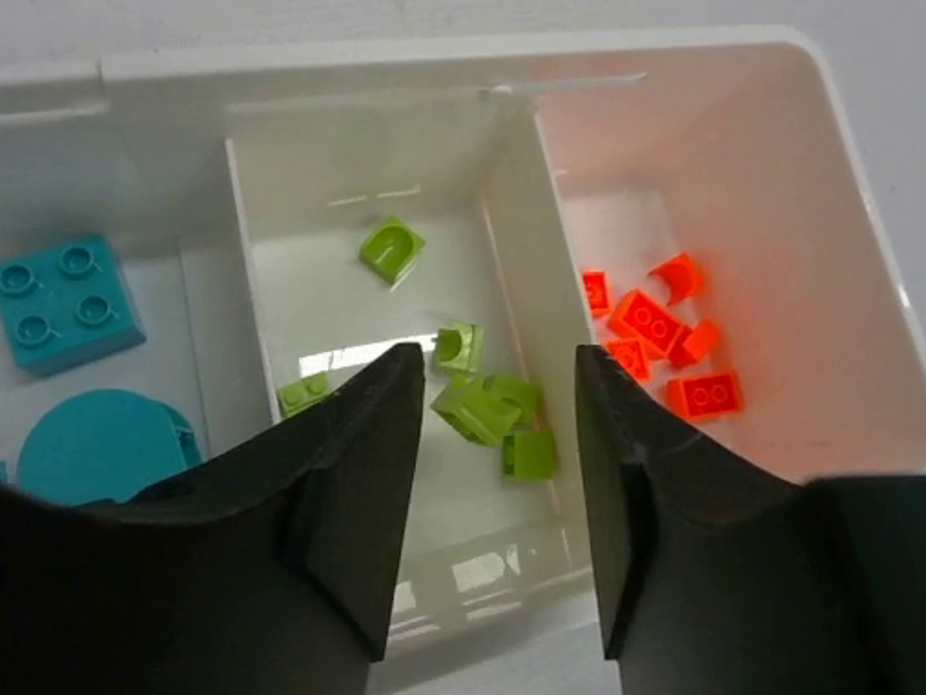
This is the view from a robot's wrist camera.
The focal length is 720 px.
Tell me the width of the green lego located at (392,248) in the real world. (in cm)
1.7 cm
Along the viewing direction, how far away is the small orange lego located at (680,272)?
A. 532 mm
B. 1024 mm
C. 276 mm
C. 276 mm
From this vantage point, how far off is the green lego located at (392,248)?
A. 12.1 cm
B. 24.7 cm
B. 24.7 cm
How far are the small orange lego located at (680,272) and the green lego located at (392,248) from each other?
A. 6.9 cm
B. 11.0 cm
B. 11.0 cm
